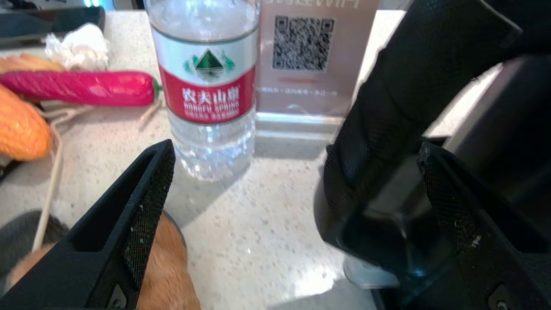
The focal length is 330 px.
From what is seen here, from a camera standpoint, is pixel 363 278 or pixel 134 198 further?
pixel 363 278

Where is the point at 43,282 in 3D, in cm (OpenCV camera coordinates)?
(-4.7, 2.6, 6.4)

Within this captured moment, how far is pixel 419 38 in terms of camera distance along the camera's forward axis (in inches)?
3.69

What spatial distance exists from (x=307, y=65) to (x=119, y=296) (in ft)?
0.777

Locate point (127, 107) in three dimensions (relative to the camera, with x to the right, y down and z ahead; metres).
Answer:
(-0.142, -0.045, 0.316)

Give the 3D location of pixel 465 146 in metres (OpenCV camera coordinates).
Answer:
(0.080, -0.003, 0.140)

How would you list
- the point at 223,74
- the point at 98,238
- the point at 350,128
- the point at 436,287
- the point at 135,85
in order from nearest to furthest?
the point at 98,238, the point at 350,128, the point at 436,287, the point at 223,74, the point at 135,85

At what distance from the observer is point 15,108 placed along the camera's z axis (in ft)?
0.793

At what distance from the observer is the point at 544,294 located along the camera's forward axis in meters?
0.064

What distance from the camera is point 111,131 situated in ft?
0.955

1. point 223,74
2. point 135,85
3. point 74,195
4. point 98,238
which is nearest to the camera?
point 98,238

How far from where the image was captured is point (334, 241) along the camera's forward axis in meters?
0.142

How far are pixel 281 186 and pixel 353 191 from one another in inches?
5.45

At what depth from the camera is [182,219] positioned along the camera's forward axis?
0.739 feet

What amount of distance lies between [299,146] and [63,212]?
18.7 centimetres

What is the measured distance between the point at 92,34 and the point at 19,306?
14.63 inches

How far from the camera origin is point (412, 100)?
0.099m

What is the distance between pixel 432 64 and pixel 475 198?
0.039 m

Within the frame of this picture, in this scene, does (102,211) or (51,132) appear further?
(51,132)

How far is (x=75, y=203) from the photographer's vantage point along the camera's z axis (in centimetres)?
23.1

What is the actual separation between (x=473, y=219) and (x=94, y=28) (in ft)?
1.350

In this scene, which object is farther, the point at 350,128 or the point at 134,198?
the point at 350,128

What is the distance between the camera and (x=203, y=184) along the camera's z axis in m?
0.252
